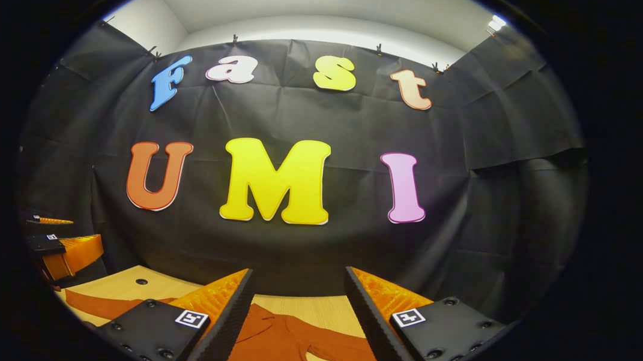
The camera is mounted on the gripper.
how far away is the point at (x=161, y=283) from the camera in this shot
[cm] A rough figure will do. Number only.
44

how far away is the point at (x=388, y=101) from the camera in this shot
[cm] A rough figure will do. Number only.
77

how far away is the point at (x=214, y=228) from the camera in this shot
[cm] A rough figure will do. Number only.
55

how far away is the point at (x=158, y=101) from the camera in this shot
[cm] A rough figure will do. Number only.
59

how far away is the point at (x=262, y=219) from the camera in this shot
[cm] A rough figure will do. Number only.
58

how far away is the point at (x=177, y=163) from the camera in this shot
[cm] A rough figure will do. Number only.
56

